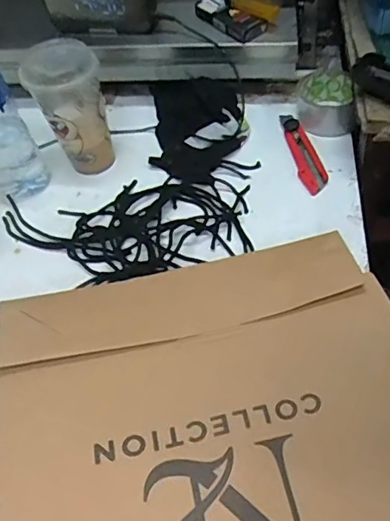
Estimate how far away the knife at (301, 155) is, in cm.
68.4
